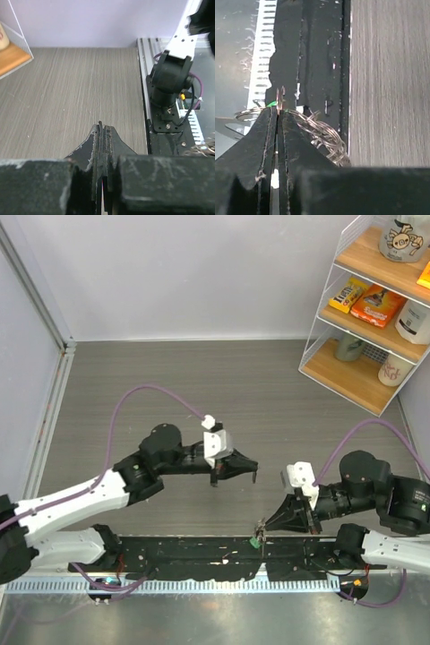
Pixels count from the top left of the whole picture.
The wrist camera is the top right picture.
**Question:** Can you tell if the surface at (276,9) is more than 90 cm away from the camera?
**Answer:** Nope

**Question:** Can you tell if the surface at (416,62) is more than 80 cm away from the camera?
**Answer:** Nope

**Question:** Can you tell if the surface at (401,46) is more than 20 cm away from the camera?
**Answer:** Yep

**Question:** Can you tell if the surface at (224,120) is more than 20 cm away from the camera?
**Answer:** Yep

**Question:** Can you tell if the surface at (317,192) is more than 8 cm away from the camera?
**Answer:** Nope

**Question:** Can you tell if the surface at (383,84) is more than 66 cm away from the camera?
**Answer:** Nope

